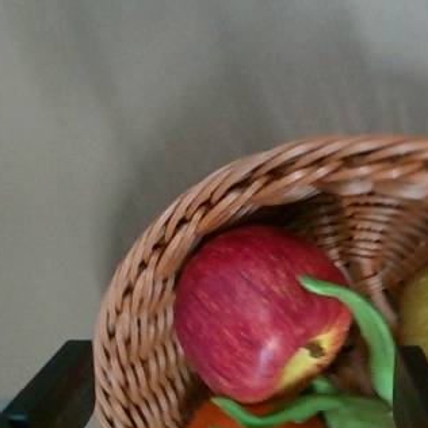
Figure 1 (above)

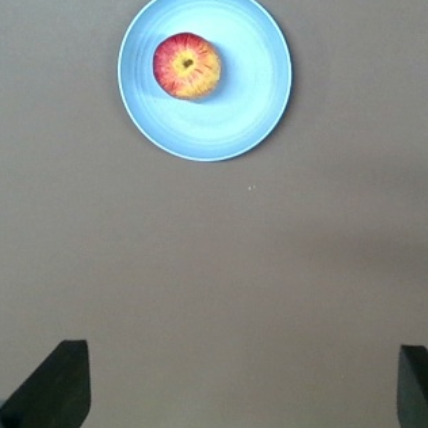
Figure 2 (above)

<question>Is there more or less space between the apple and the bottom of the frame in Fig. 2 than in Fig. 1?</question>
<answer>more</answer>
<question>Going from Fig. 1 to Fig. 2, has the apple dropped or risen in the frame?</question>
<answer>risen</answer>
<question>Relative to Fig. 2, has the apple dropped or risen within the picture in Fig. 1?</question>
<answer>dropped</answer>
